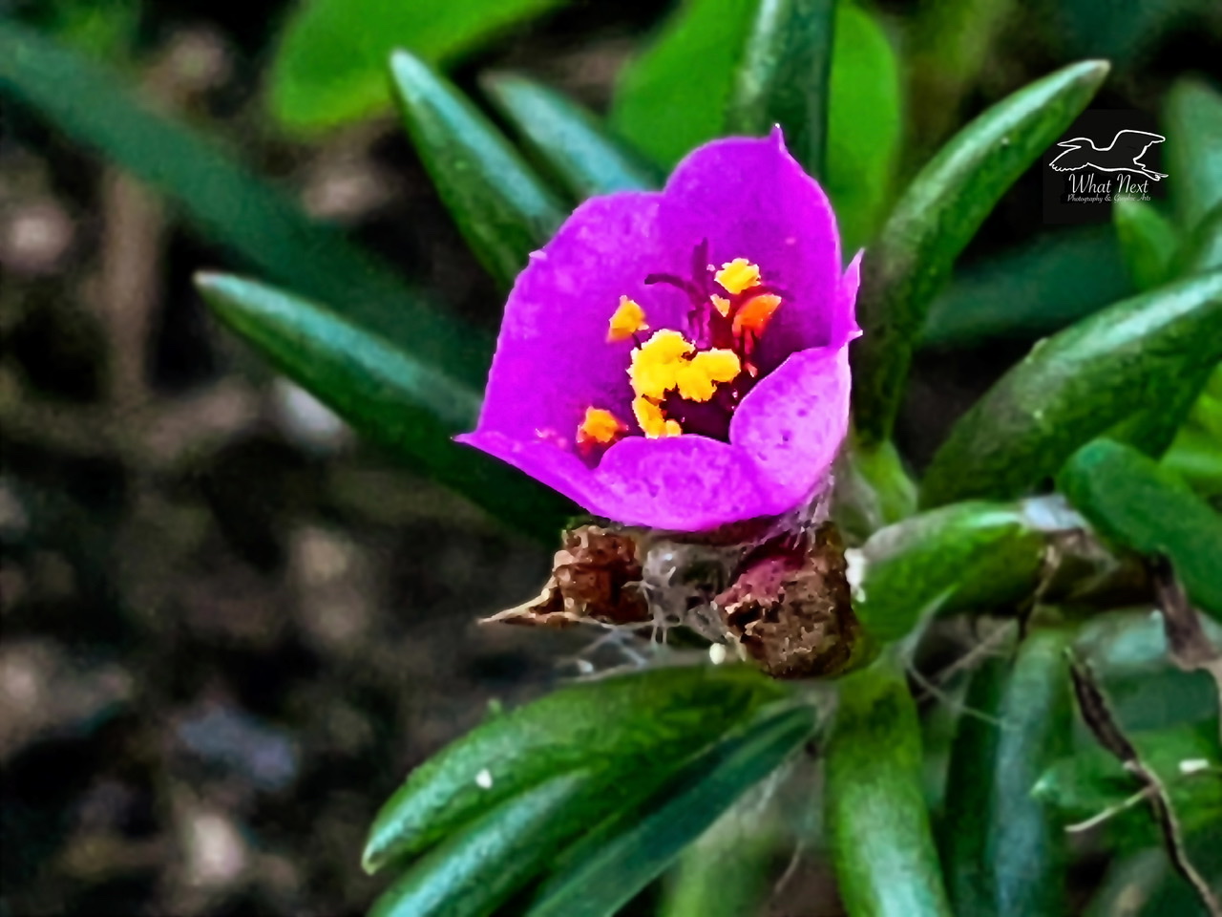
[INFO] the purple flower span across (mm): 11
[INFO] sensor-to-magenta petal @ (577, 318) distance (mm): 57
